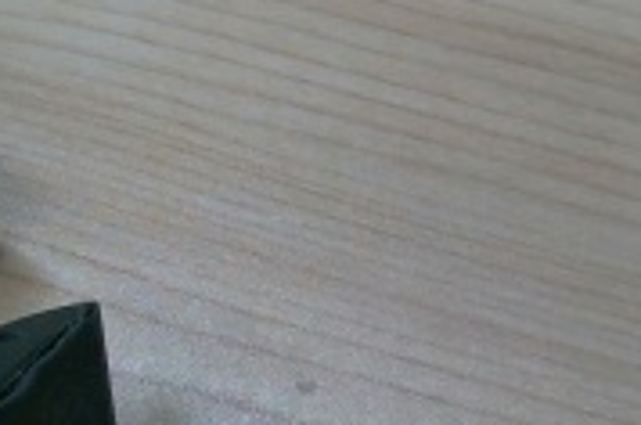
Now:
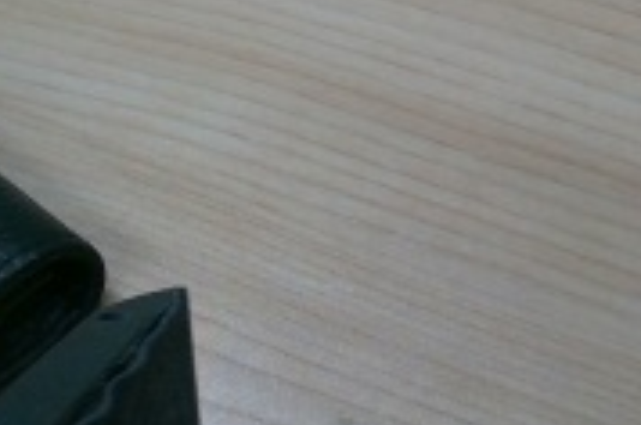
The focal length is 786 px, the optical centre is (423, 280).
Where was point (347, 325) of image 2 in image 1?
[298, 265]
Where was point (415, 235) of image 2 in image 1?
[375, 147]
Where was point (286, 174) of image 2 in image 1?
[209, 83]
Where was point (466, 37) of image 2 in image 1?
out of view
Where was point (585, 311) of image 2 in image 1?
[590, 225]
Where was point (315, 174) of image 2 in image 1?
[245, 81]
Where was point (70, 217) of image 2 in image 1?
out of view
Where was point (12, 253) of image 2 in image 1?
out of view
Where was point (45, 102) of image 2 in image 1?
out of view
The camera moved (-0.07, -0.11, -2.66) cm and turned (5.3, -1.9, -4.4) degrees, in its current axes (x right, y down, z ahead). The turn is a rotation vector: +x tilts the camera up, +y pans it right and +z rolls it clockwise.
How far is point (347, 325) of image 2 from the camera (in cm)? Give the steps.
Match in image 1: (298, 265)
Lens distortion: small
Corrected for the turn = (298, 265) rotated by (-5.3, 1.9, 4.4) degrees = (323, 329)
Parallax in x = 323 - 347 = -24 px
Pixels from centre = 323 - 423 = -100 px
Depth = (focal length × move right - pixels from centre × move ahead) / parallax = (786 × (-0.07) - (-100) × (-2.66)) / (-24) = (-55.02 - 266) / (-24) = -321.02 / (-24) = 13.4 cm
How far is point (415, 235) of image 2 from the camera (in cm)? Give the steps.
Match in image 1: (375, 147)
Lens distortion: small
Corrected for the turn = (375, 147) rotated by (-5.3, 1.9, 4.4) degrees = (409, 219)
Parallax in y = 219 - 235 = -16 px
Pixels from centre = 219 - 280 = -61 px
Depth = (focal length × move down - pixels from centre × move ahead) / parallax = (786 × (-0.11) - (-61) × (-2.66)) / (-16) = (-86.46 - 162.26) / (-16) = -248.72 / (-16) = 15.5 cm
